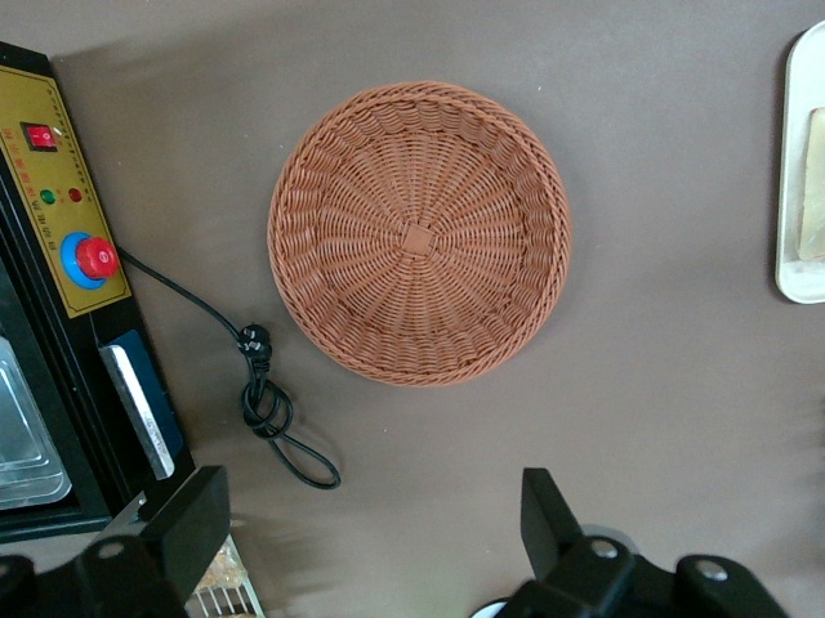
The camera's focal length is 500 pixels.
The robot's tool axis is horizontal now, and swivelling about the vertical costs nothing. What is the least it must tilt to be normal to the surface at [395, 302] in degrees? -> 88
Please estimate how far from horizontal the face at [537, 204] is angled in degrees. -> 63
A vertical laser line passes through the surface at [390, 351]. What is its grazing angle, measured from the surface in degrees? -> 35
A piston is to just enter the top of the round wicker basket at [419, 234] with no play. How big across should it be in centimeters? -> 27
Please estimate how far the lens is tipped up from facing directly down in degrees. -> 16
